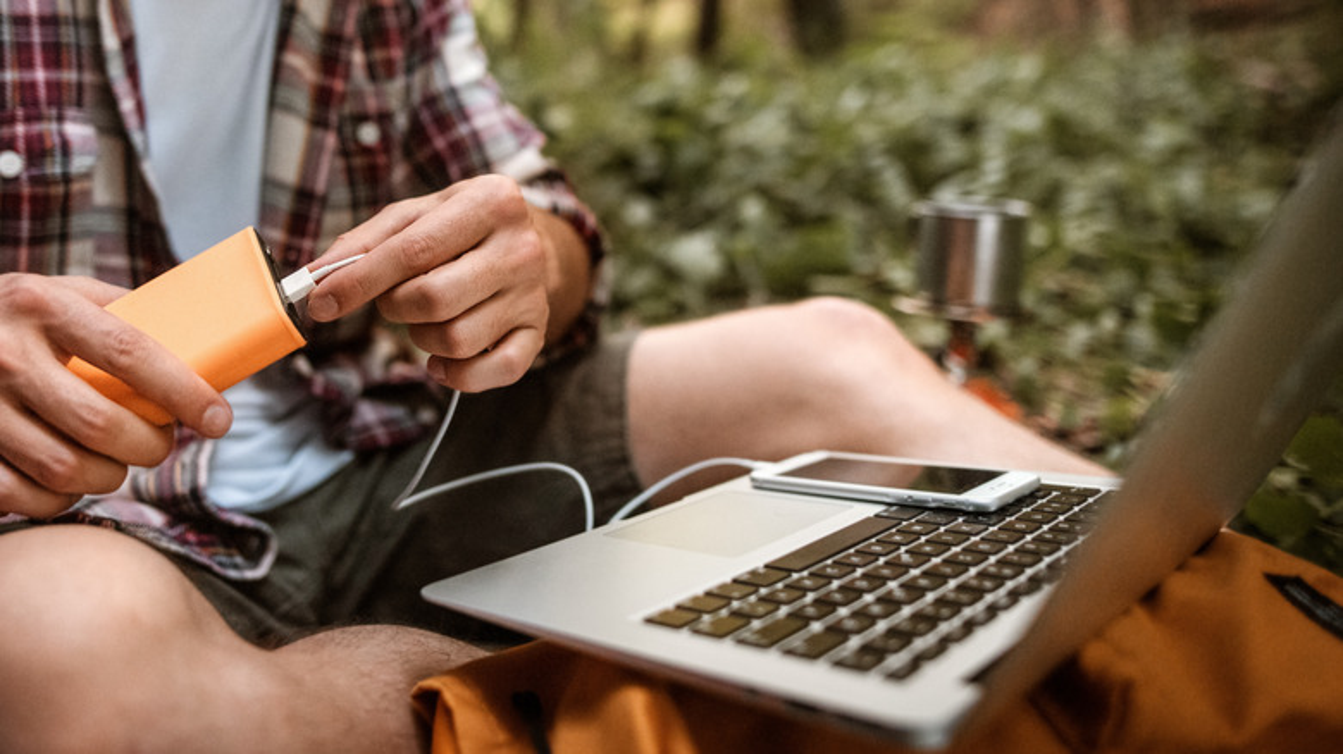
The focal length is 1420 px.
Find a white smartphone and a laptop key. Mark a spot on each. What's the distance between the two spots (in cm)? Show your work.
White smartphone: pixel (896, 482), depth ≈ 73.8 cm
Laptop key: pixel (832, 544), depth ≈ 65.1 cm
Gap in the image plane ≈ 4.8 cm
Depth gap = 73.8 − 65.1 = 8.7 cm
Total distance = √(gap in the image plane² + depth gap²) = √(4.8² + 8.7²) = 9.9 cm
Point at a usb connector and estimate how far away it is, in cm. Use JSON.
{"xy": [310, 279], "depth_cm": 65.0}
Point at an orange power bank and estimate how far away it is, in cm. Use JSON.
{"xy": [207, 319], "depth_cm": 62.6}
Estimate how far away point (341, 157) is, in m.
0.962
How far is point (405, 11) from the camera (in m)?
0.983
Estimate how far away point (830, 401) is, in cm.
89.9
